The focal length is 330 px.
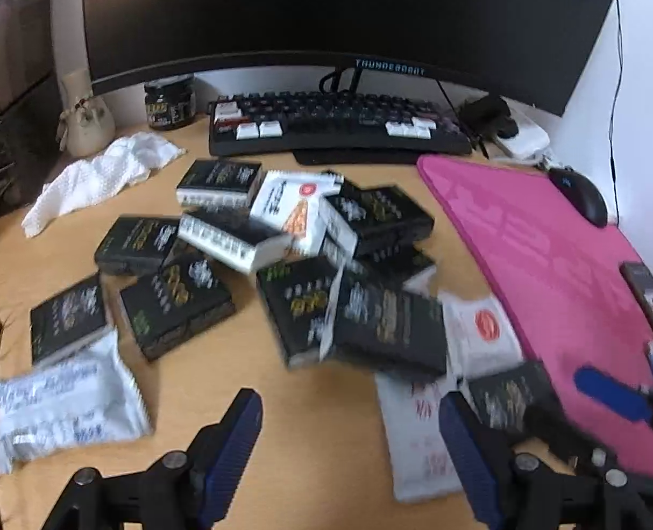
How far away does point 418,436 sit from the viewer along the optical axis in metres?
0.146

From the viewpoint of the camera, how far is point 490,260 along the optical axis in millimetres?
252

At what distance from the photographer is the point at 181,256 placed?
0.198 metres

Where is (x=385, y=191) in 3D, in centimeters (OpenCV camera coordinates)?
(4.1, -5.2, 22.5)

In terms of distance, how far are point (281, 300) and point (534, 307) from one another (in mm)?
195

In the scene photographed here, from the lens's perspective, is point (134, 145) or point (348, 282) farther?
point (134, 145)

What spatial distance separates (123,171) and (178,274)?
0.167m

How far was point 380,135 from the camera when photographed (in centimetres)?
34.3

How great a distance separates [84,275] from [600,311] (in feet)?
1.463

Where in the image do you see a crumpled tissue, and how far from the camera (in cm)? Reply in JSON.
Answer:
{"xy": [94, 179], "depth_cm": 24.9}

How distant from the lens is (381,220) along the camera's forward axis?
0.655 feet

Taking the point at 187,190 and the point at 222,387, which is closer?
the point at 222,387

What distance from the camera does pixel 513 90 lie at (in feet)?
1.018

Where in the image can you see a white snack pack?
[65,407]

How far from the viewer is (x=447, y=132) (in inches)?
14.62

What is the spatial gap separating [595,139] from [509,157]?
14.7 centimetres

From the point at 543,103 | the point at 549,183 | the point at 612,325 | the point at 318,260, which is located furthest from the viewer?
the point at 549,183

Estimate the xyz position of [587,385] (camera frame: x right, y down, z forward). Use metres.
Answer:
(0.157, 0.067, 0.142)

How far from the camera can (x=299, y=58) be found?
25.2cm
